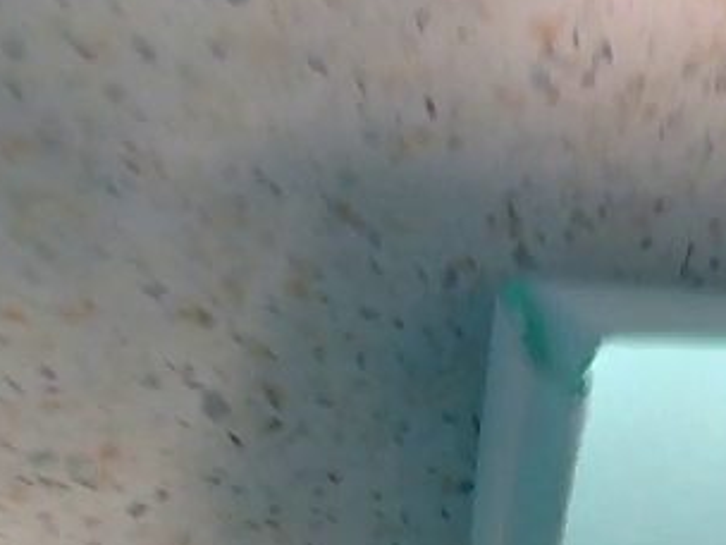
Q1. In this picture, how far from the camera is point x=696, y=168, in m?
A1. It's about 0.141 m away.

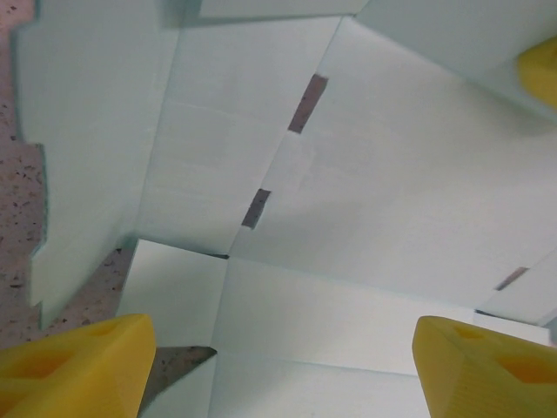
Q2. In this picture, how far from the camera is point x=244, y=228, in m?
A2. It's about 0.138 m away.

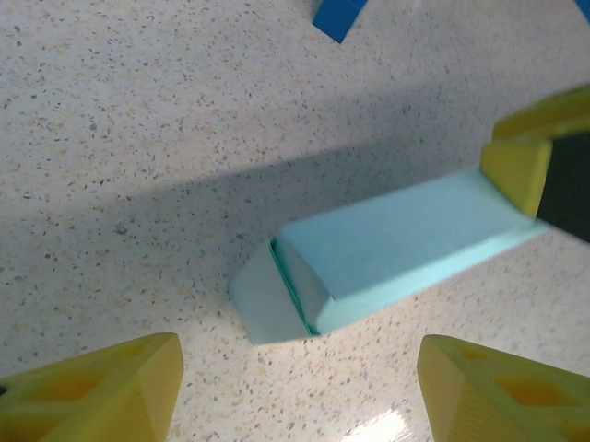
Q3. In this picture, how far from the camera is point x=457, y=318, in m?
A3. It's about 0.273 m away.

